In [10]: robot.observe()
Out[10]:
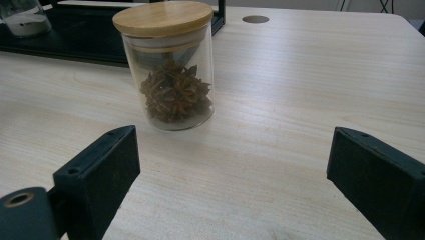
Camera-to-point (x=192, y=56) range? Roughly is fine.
About 6 inches
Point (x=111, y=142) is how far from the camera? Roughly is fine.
About 3 inches
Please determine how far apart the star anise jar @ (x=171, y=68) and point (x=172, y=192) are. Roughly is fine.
About 3 inches
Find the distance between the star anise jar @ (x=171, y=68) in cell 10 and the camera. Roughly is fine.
About 6 inches
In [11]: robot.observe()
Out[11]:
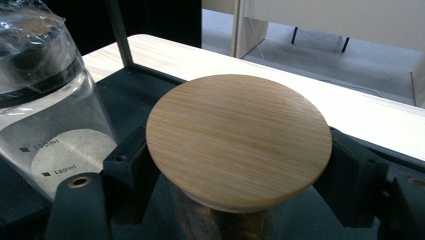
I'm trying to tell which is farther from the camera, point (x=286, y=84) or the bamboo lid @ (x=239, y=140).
Point (x=286, y=84)
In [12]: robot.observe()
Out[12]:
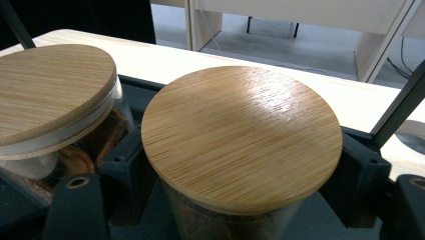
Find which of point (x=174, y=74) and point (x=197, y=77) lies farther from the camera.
Point (x=174, y=74)
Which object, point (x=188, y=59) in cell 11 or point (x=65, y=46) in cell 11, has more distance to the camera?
Point (x=188, y=59) in cell 11
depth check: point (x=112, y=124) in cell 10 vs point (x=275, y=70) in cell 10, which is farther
Point (x=275, y=70) in cell 10
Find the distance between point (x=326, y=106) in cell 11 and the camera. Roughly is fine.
About 10 inches
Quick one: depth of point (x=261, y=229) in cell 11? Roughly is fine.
About 3 inches
